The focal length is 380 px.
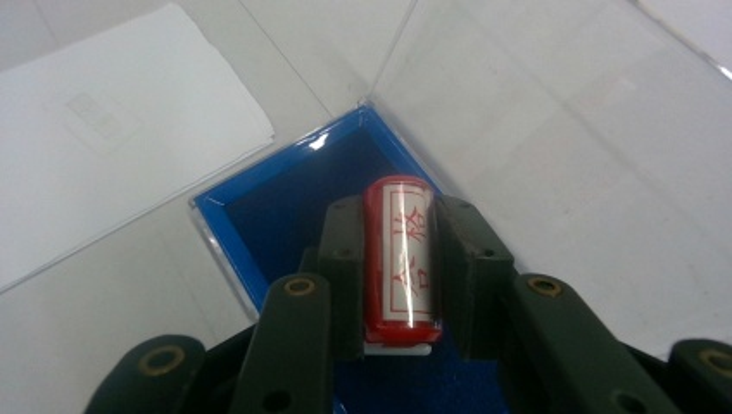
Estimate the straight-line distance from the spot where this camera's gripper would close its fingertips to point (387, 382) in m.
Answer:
0.053

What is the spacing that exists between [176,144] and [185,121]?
1.2 centimetres

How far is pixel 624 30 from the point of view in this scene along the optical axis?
0.703 feet

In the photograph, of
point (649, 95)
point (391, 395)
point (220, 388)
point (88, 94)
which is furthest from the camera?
point (649, 95)

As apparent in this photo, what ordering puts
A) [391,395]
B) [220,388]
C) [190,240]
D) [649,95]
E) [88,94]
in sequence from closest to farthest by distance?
[220,388], [391,395], [190,240], [88,94], [649,95]

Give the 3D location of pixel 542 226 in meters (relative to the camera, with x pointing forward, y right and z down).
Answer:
(0.164, 0.078, 0.009)

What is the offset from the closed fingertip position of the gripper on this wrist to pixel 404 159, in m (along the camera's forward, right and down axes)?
(0.042, 0.007, -0.026)

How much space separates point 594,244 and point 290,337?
154 millimetres

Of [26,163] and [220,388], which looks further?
[26,163]

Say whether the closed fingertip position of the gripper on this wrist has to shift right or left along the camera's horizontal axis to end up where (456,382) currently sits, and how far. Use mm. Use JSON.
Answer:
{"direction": "right", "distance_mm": 22}

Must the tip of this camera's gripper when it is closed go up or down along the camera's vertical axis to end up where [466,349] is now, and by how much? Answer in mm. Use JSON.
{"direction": "down", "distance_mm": 22}

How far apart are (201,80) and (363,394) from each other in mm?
159

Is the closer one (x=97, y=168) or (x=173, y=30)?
(x=97, y=168)

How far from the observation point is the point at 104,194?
6.20 inches

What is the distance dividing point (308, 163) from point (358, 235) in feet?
0.251

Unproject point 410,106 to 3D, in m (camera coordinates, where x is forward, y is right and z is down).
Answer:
(0.185, 0.022, -0.049)

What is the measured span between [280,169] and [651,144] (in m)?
0.180

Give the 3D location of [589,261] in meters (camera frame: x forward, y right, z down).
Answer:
(0.159, 0.096, 0.024)

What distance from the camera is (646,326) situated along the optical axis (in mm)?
151

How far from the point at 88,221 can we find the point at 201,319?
0.064m

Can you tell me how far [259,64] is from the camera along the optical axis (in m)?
0.190

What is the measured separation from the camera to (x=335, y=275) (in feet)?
0.241

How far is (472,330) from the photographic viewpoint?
74 millimetres

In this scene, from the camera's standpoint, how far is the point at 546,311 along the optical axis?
0.062 metres

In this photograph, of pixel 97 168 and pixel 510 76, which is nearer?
pixel 97 168

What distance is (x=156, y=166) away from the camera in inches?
6.45

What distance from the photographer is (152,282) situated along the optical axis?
0.146 metres
